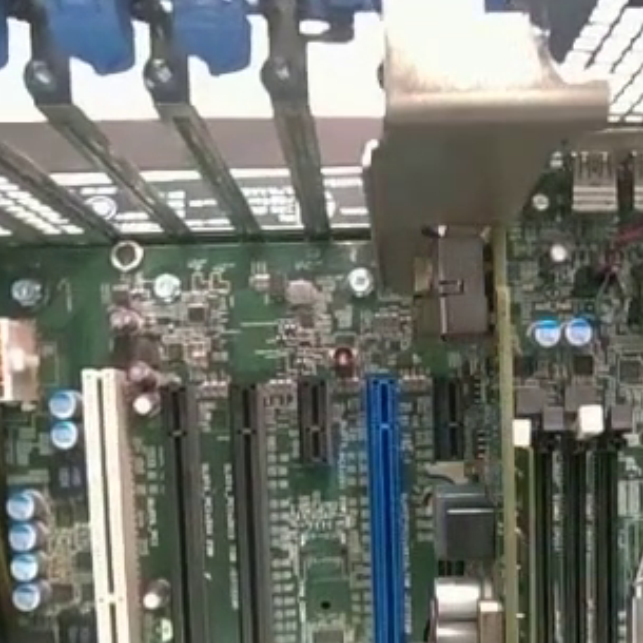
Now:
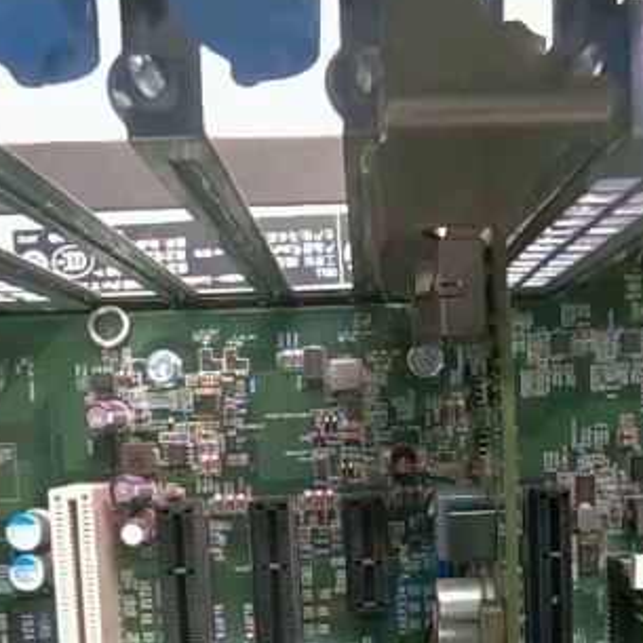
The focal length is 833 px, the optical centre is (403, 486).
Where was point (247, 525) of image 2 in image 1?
[227, 405]
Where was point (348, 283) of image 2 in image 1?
[302, 225]
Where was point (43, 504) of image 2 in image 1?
[76, 386]
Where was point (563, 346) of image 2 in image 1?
hidden
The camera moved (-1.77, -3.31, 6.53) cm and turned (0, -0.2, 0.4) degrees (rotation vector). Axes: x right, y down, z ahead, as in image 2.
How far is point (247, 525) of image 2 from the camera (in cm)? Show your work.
In image 1: (227, 405)
Lens distortion: small
Corrected for the turn = (227, 405) rotated by (0, 0.2, -0.4) degrees = (229, 406)
Parallax in y = 406 − 525 = -119 px
Pixels from centre = 406 − 486 = -80 px
Depth = (focal length × move down − pixels from centre × move ahead) ÷ parallax = (833 × (-3.31) − (-80) × 6.53) ÷ (-119) = (-2757.23 − (-522.4)) ÷ (-119) = -2234.83 ÷ (-119) = 18.8 cm
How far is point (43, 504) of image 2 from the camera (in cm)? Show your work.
In image 1: (76, 386)
Lens distortion: small
Corrected for the turn = (76, 386) rotated by (0, 0.2, -0.4) degrees = (79, 388)
Parallax in y = 388 − 504 = -116 px
Pixels from centre = 388 − 486 = -98 px
Depth = (focal length × move down − pixels from centre × move ahead) ÷ parallax = (833 × (-3.31) − (-98) × 6.53) ÷ (-116) = (-2757.23 − (-639.94)) ÷ (-116) = -2117.29 ÷ (-116) = 18.3 cm
